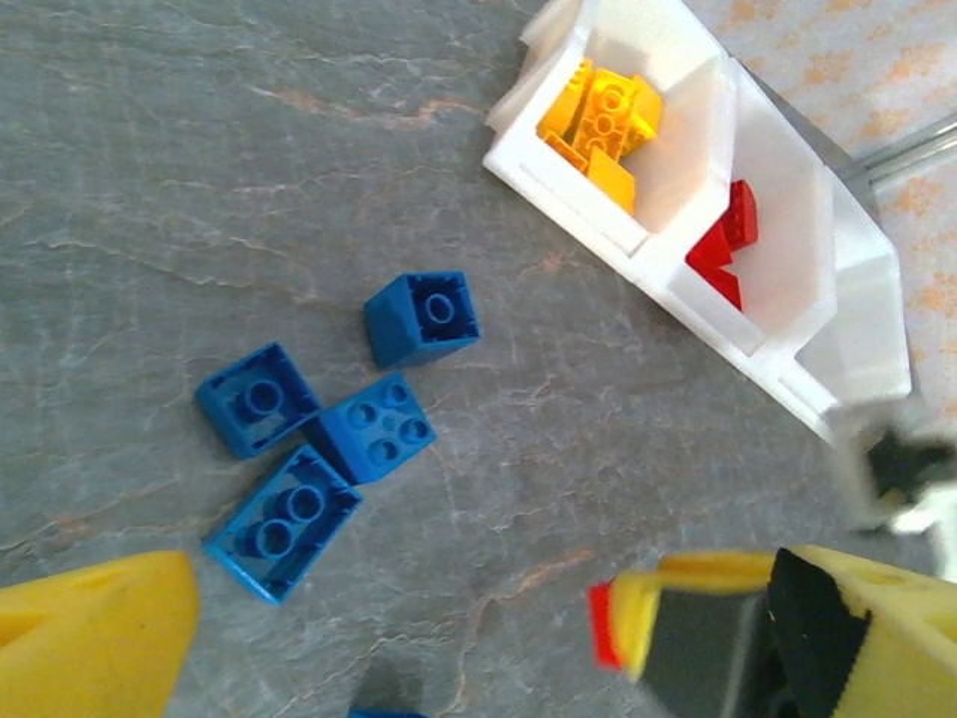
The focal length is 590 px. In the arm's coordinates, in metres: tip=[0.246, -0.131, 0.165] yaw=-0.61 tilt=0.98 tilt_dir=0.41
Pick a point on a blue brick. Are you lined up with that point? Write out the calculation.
Blue brick: at (271, 542)
Spot straight below the gripper: (235, 574)
Error right in the image ≈ 0.011 m
Error up in the image ≈ 0.010 m
Image right, in the arm's axes = (cos(yaw), sin(yaw)) = (cos(-0.61), sin(-0.61)) = (0.820, -0.573)
Image up, in the arm's axes = (-sin(yaw), cos(yaw)) = (0.573, 0.820)
Move = error right × image right + error up × image up = 0.011 × (0.820, -0.573) + 0.010 × (0.573, 0.820) = (0.015, 0.002) m
Goal = tip + move = (0.246, -0.131) + (0.015, 0.002) = (0.261, -0.129) m
Length of the move = √(0.015² + 0.002²) = 0.015 m
Lined up (within 0.02 m)? 0.015 < 0.02, so yes
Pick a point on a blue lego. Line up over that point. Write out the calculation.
Blue lego: at (420, 320)
Spot straight below the gripper: (235, 574)
Error right in the image ≈ 0.059 m
Error up in the image ≈ 0.099 m
Image right, in the arm's axes = (cos(yaw), sin(yaw)) = (cos(-0.61), sin(-0.61)) = (0.820, -0.573)
Image up, in the arm's axes = (-sin(yaw), cos(yaw)) = (0.573, 0.820)
Move = error right × image right + error up × image up = 0.059 × (0.820, -0.573) + 0.099 × (0.573, 0.820) = (0.105, 0.047) m
Goal = tip + move = (0.246, -0.131) + (0.105, 0.047) = (0.351, -0.084) m
Length of the move = √(0.105² + 0.047²) = 0.115 m
Lined up to begin with (within 0.02 m)? 0.115 ≥ 0.02, so no
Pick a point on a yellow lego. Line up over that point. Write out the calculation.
Yellow lego: at (606, 172)
Spot straight below the gripper: (235, 574)
Error right in the image ≈ 0.184 m
Error up in the image ≈ 0.227 m
Image right, in the arm's axes = (cos(yaw), sin(yaw)) = (cos(-0.61), sin(-0.61)) = (0.820, -0.573)
Image up, in the arm's axes = (-sin(yaw), cos(yaw)) = (0.573, 0.820)
Move = error right × image right + error up × image up = 0.184 × (0.820, -0.573) + 0.227 × (0.573, 0.820) = (0.281, 0.081) m
Goal = tip + move = (0.246, -0.131) + (0.281, 0.081) = (0.527, -0.050) m
Length of the move = √(0.281² + 0.081²) = 0.292 m
Lined up to begin with (within 0.02 m)? 0.292 ≥ 0.02, so no
